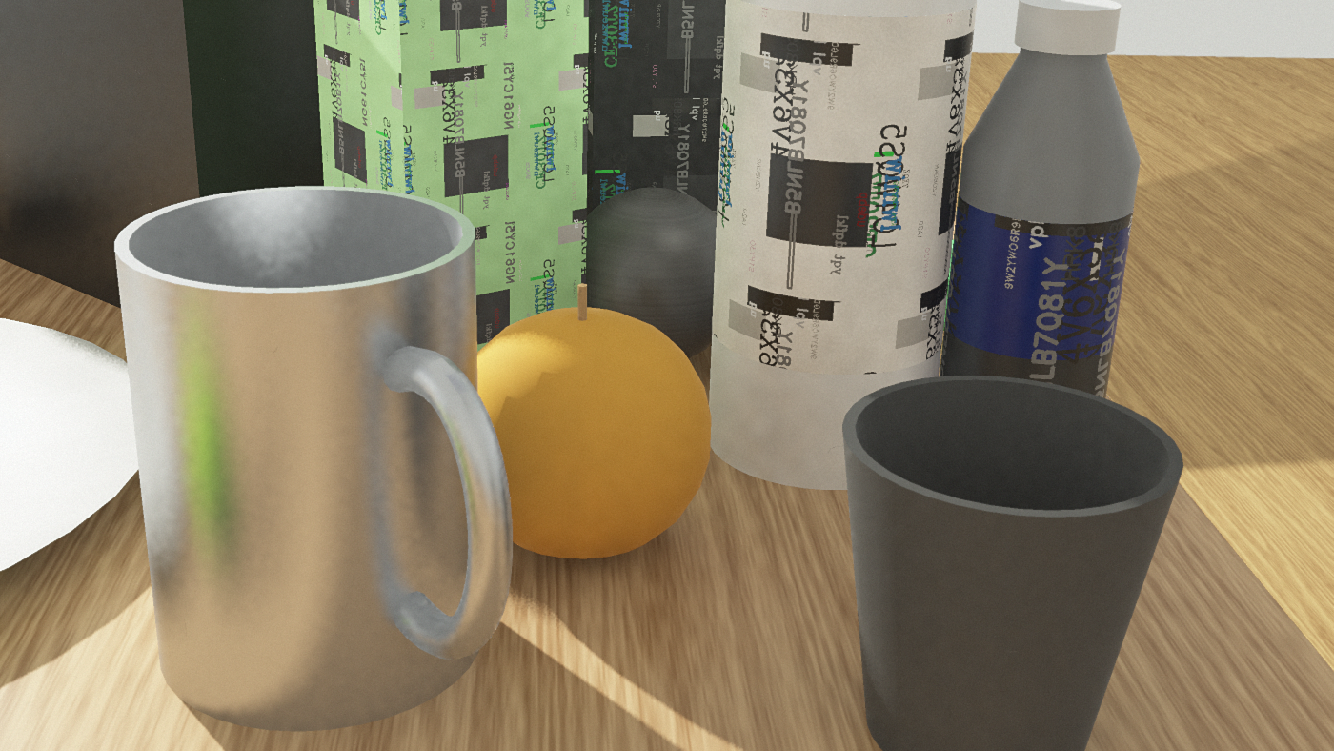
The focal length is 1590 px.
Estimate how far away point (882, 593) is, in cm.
35.6
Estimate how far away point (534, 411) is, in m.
0.425
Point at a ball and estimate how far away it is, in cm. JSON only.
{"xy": [655, 262], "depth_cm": 56.0}
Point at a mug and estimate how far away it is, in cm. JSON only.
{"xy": [313, 452], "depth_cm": 35.3}
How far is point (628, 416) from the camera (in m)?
0.426
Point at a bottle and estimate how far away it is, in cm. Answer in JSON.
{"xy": [1045, 209], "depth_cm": 47.4}
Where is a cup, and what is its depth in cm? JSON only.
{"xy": [991, 579], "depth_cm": 33.6}
